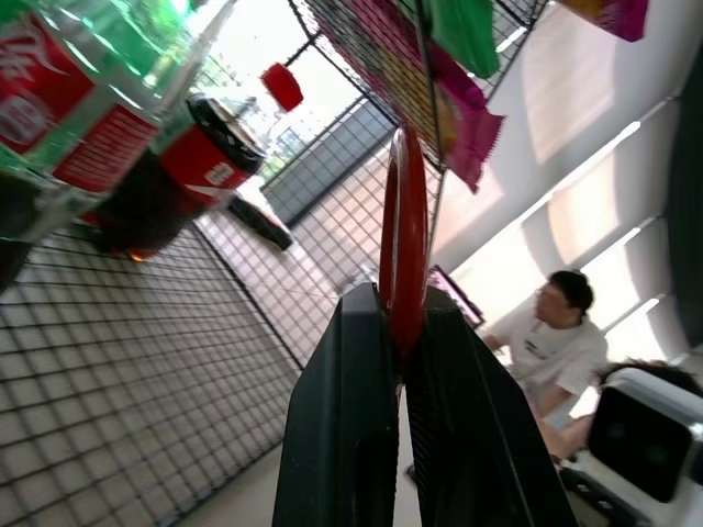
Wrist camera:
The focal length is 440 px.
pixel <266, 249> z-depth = 55 centimetres
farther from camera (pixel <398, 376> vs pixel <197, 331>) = pixel <197, 331>
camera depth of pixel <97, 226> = 28 centimetres
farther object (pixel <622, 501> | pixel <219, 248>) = pixel <219, 248>
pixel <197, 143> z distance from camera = 27 centimetres
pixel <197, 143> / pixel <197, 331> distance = 12 centimetres
